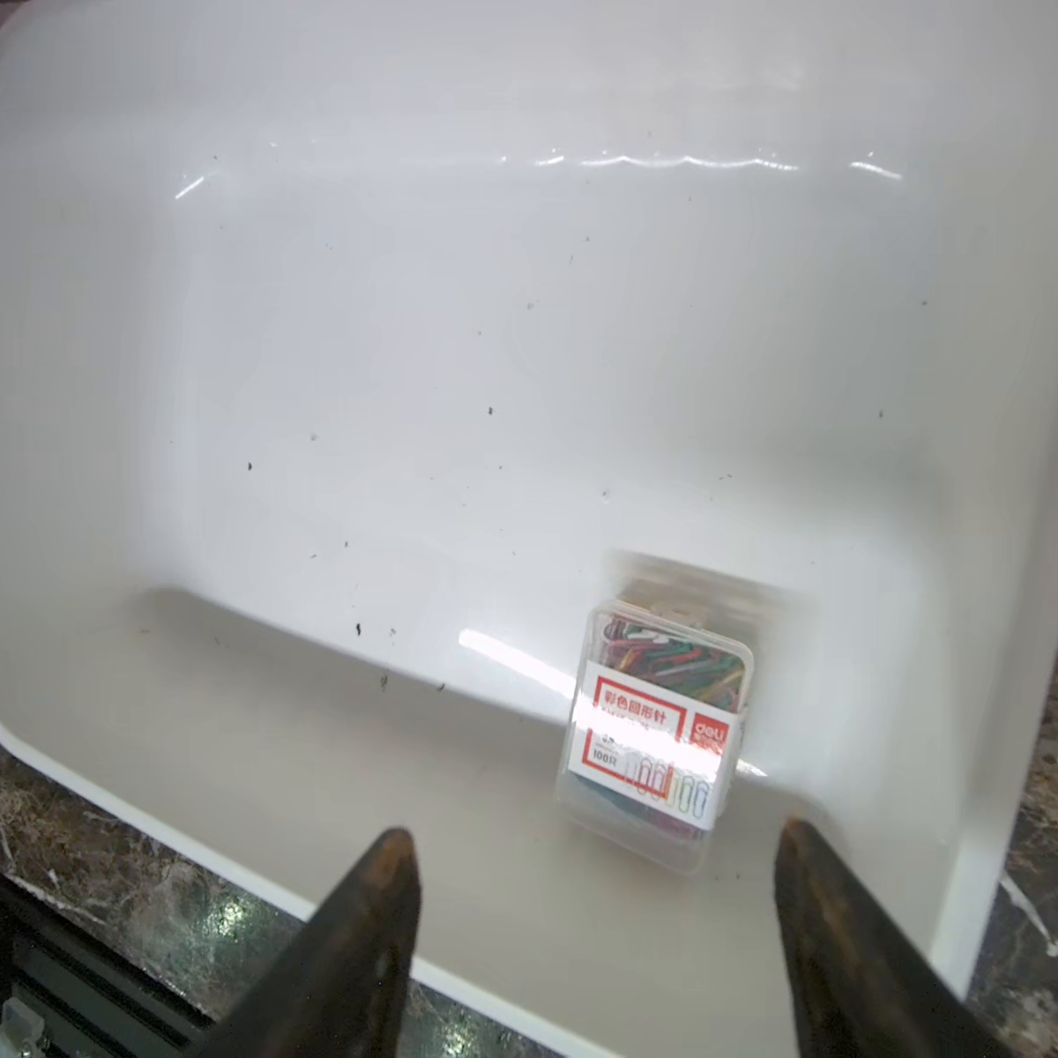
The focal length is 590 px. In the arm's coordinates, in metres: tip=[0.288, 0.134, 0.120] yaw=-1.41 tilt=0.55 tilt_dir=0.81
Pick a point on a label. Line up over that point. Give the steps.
Label: at (646, 747)
Where the gripper would land: (696, 705)
Gap right in the image ≈ -0.014 m
Gap up in the image ≈ -0.014 m
Image right, in the arm's axes = (cos(yaw), sin(yaw)) = (cos(-1.41), sin(-1.41)) = (0.160, -0.987)
Image up, in the arm's axes = (-sin(yaw), cos(yaw)) = (0.987, 0.160)
Move = gap right × image right + gap up × image up = -0.014 × (0.160, -0.987) + (-0.014) × (0.987, 0.160) = (-0.016, 0.012) m
Target = tip + move = (0.288, 0.134) + (-0.016, 0.012) = (0.272, 0.146) m
Distance to move = √((-0.016)² + 0.012²) = 0.02000 m
Already lined up (within 0.02 m)? 0.02000 ≥ 0.02, so no
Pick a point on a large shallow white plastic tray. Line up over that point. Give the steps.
Large shallow white plastic tray: at (441, 306)
Where the gripper would land: (696, 705)
Gap right in the image ≈ -0.100 m
Gap up in the image ≈ 0.122 m
Image right, in the arm's axes = (cos(yaw), sin(yaw)) = (cos(-1.41), sin(-1.41)) = (0.160, -0.987)
Image up, in the arm's axes = (-sin(yaw), cos(yaw)) = (0.987, 0.160)
Move = gap right × image right + gap up × image up = -0.100 × (0.160, -0.987) + 0.122 × (0.987, 0.160) = (0.104, 0.118) m
Target = tip + move = (0.288, 0.134) + (0.104, 0.118) = (0.392, 0.252) m
Distance to move = √(0.104² + 0.118²) = 0.157 m
Already lined up (within 0.02 m)? 0.157 ≥ 0.02, so no
